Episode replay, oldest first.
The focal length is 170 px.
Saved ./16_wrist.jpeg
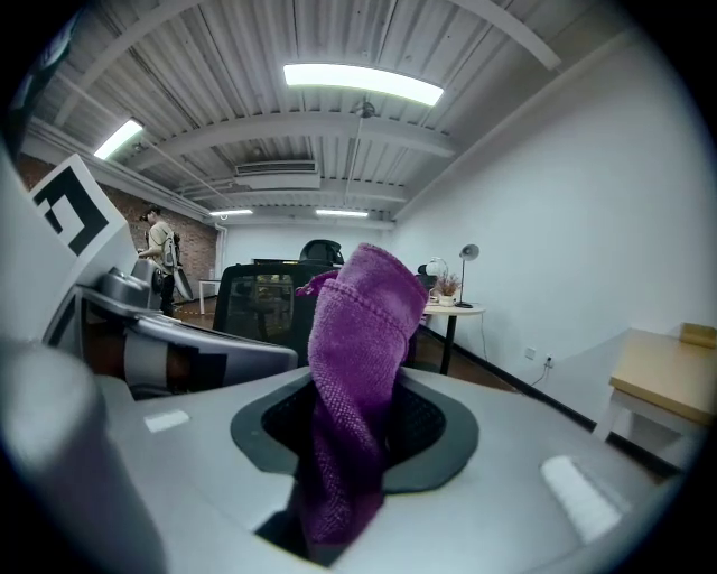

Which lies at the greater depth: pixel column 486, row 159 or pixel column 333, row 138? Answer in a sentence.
As for pixel column 486, row 159 and pixel column 333, row 138, the farther away is pixel column 333, row 138.

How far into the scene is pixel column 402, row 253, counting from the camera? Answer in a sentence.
Pixel column 402, row 253 has a depth from the camera of 3.96 meters.

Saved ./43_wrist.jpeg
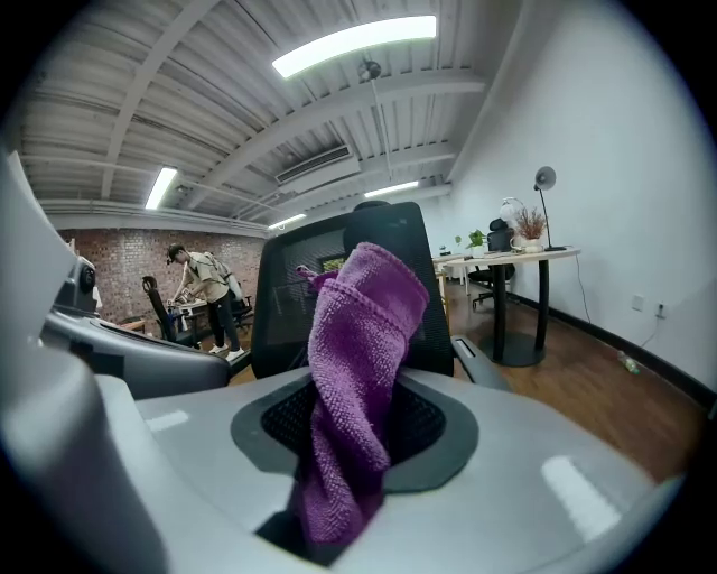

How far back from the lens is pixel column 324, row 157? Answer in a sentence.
The picture puts pixel column 324, row 157 at a depth of 2.38 meters.

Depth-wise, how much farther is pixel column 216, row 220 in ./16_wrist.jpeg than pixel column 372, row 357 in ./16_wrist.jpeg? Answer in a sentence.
Pixel column 216, row 220 in ./16_wrist.jpeg is farther from the camera than pixel column 372, row 357 in ./16_wrist.jpeg by 3.95 meters.

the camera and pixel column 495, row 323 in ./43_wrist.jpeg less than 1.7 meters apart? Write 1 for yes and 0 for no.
1

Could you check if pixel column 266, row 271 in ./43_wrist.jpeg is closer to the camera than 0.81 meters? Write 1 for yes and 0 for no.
1

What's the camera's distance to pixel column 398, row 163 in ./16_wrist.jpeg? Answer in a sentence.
The distance from the camera to pixel column 398, row 163 in ./16_wrist.jpeg is 2.59 meters.

